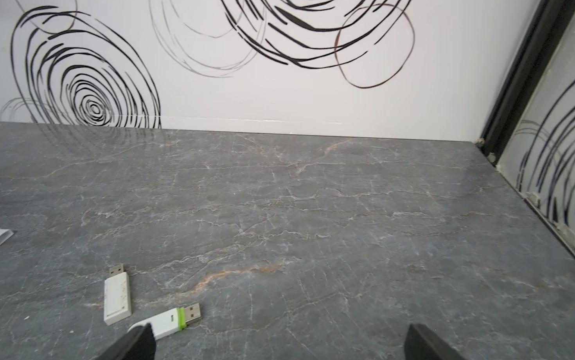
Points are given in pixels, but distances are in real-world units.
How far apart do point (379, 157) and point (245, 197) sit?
0.212m

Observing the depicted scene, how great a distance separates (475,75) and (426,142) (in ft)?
0.405

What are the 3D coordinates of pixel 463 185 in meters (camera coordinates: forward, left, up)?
(0.344, -0.225, -0.007)

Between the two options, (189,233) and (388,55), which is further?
(388,55)

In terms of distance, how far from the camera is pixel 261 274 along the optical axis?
0.242 meters

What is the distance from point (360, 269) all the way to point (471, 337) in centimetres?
9.1

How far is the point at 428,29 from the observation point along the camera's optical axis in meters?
0.419

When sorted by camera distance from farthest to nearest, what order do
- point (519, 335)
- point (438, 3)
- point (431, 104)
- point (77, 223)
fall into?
1. point (431, 104)
2. point (438, 3)
3. point (77, 223)
4. point (519, 335)

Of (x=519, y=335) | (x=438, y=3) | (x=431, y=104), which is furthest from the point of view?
(x=431, y=104)

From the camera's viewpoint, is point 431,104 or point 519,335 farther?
point 431,104

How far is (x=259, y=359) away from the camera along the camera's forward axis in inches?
7.31

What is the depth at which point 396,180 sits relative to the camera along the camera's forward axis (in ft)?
1.170

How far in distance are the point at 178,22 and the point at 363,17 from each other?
1.009 ft

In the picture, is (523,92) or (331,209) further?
(523,92)

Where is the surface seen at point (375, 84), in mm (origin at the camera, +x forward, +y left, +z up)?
(461, -150, 152)

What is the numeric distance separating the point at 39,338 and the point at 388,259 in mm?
300

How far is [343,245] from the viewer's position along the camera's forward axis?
269 millimetres

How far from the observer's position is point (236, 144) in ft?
1.455

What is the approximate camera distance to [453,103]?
457mm

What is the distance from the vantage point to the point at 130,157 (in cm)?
41.3

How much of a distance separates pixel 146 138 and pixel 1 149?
244mm

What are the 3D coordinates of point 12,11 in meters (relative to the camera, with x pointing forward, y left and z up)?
(0.473, 0.505, 0.288)

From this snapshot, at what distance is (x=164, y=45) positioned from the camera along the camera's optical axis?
1.555 feet
